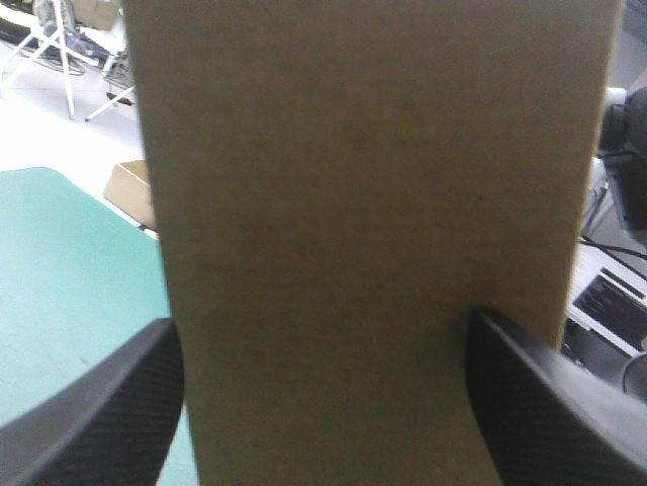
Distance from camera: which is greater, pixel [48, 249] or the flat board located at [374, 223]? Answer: pixel [48, 249]
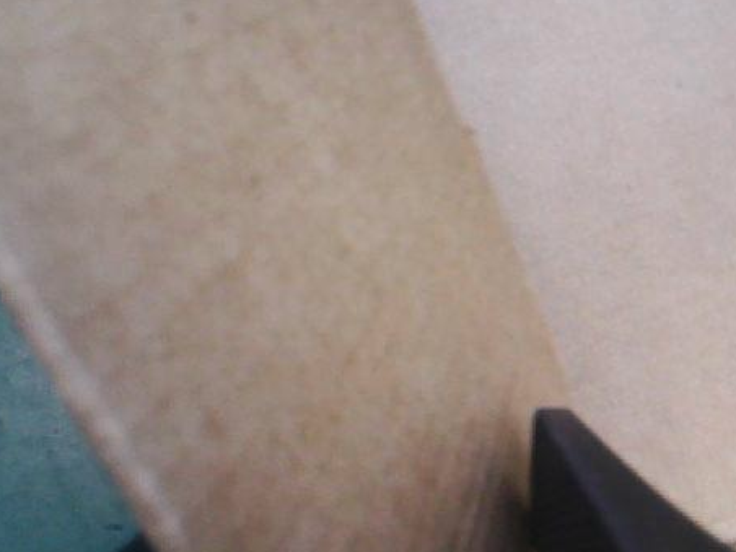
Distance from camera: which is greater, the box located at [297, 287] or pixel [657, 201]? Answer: pixel [657, 201]
